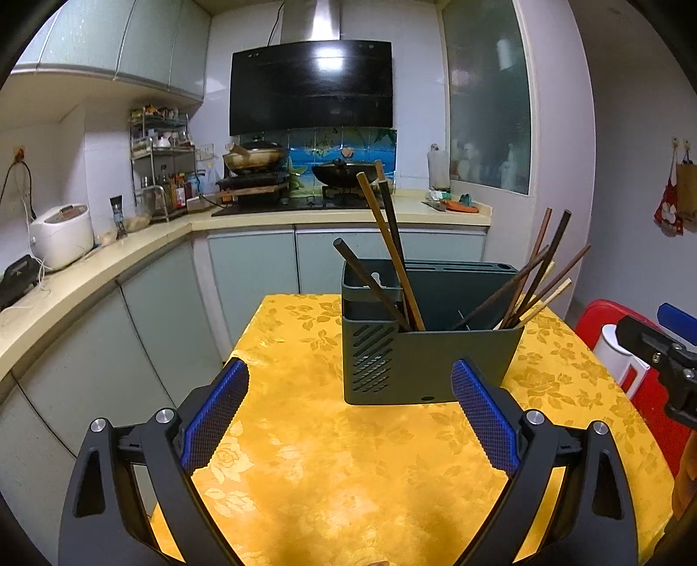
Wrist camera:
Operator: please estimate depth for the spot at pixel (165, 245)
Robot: 776 mm
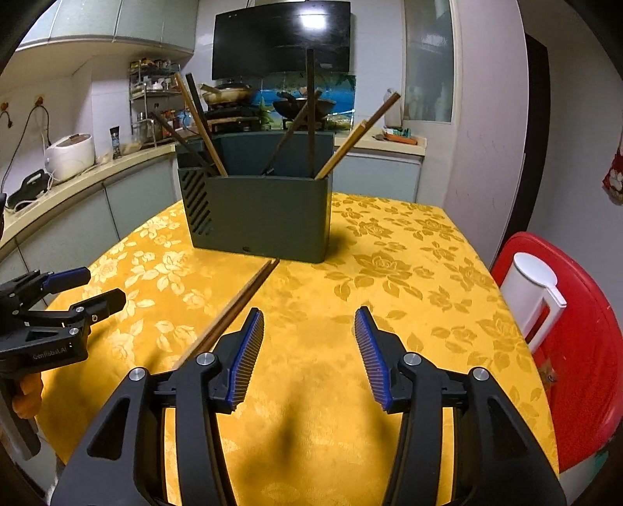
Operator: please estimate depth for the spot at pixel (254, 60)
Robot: 1043 mm
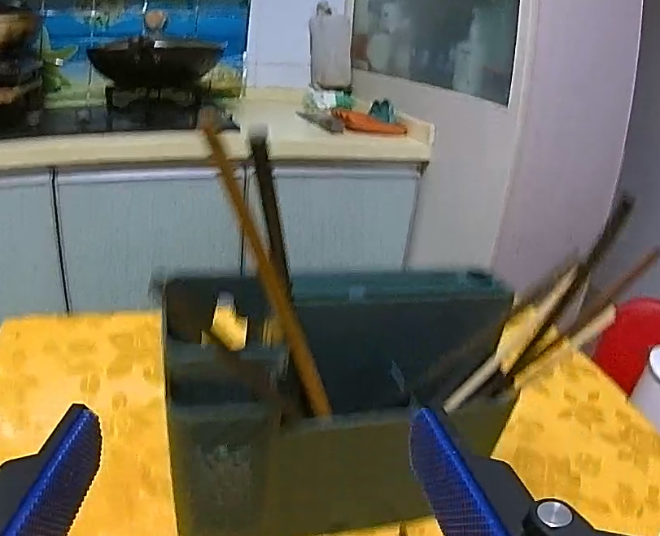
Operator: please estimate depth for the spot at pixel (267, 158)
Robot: 181 mm
